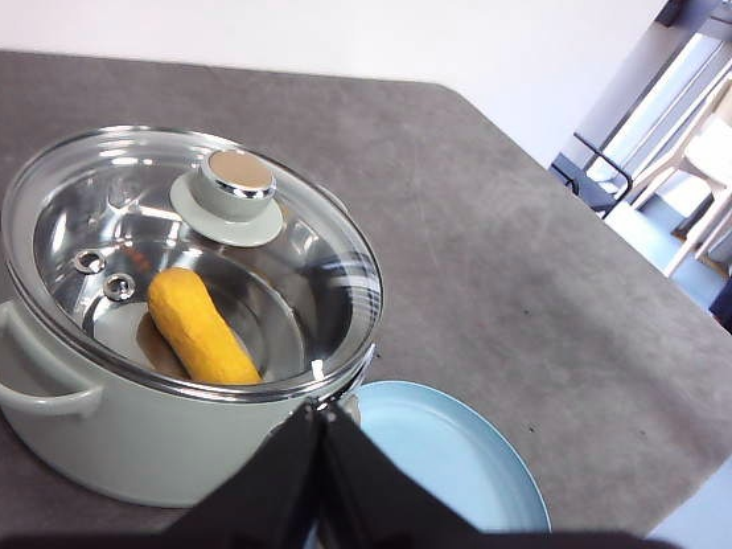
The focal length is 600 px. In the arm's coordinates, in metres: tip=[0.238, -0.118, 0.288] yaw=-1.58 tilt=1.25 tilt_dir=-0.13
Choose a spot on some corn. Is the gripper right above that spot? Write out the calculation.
Corn: pixel (201, 327)
Spot straight below the gripper: below the picture
Error right in the picture ≈ -0.018 m
Error up in the picture ≈ 0.214 m
Picture right, in the arm's axes = (cos(yaw), sin(yaw)) = (cos(-1.58), sin(-1.58)) = (-0.009, -1.000)
Picture up, in the arm's axes = (-sin(yaw), cos(yaw)) = (1.000, -0.009)
Move = error right × picture right + error up × picture up = -0.018 × (-0.009, -1.000) + 0.214 × (1.000, -0.009) = (0.214, 0.016) m
Target = tip + move = (0.238, -0.118) + (0.214, 0.016) = (0.452, -0.102) m
Length of the move = √(0.214² + 0.016²) = 0.215 m
Lined up (within 0.02 m)? 0.215 ≥ 0.02, so no
